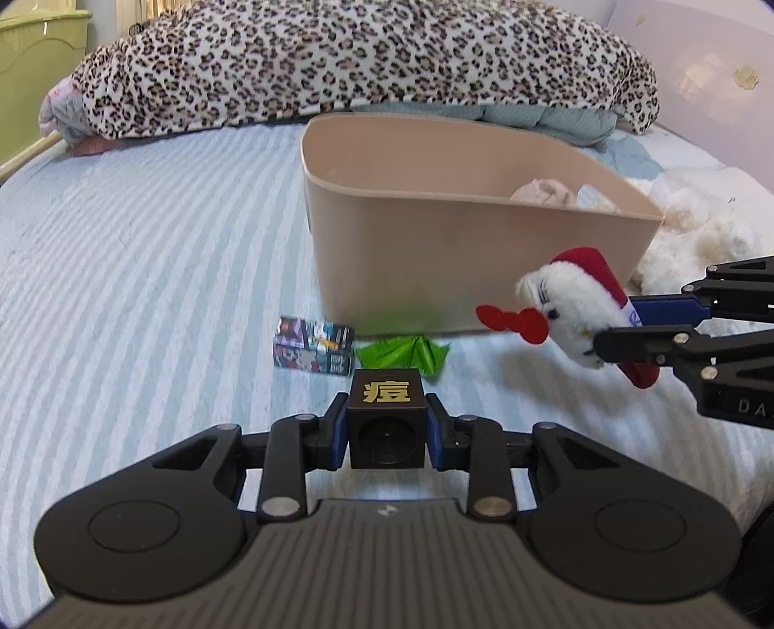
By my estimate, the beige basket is two hundred fourteen millimetres from the camera.
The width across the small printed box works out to thirty-three millimetres.
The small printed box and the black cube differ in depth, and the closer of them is the black cube.
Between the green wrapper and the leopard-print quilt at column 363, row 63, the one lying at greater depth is the leopard-print quilt.
